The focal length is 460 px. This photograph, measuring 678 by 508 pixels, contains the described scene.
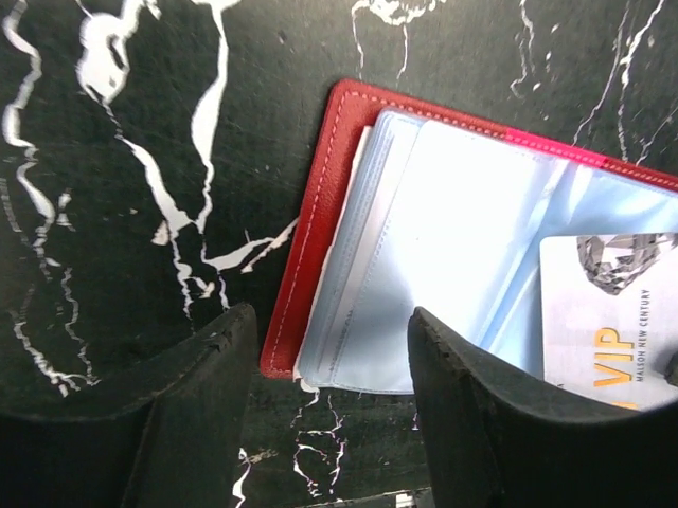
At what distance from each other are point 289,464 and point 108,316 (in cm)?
9.9

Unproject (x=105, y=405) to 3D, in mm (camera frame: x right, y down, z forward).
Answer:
(-35, 23, 68)

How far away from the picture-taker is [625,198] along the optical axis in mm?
160

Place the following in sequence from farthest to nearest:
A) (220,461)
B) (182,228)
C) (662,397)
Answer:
(662,397) > (182,228) > (220,461)

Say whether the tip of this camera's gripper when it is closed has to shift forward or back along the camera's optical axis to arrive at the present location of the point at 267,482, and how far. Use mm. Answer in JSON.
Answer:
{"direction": "forward", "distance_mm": 46}

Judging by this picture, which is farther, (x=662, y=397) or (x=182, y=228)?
(x=662, y=397)

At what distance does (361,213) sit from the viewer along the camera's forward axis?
0.142 metres

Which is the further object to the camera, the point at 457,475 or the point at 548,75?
the point at 548,75

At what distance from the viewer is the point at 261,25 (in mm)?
120

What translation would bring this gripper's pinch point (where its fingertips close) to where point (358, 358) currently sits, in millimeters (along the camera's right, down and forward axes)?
(10, 19, 19)

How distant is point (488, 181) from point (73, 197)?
12.4cm

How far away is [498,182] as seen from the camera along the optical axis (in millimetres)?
148

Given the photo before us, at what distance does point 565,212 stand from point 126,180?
14.1 cm

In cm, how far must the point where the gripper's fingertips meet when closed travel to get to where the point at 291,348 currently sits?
2.5

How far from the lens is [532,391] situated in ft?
0.259

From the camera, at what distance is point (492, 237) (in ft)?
0.506

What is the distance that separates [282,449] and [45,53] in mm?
159

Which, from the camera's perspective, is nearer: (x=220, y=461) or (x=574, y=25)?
(x=220, y=461)

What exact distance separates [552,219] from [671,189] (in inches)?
2.10

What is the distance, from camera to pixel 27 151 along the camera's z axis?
0.391 ft

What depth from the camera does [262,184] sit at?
0.453 ft

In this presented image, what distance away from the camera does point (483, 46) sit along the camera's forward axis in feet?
0.445

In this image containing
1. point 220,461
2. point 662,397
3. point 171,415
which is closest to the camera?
point 171,415

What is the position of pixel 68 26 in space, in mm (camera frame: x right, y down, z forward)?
(-66, -55, 110)

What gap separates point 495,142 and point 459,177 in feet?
0.052

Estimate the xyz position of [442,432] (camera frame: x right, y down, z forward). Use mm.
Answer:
(23, 40, 101)

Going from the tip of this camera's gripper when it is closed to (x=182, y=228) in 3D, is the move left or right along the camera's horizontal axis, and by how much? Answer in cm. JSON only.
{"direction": "left", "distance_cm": 4.4}
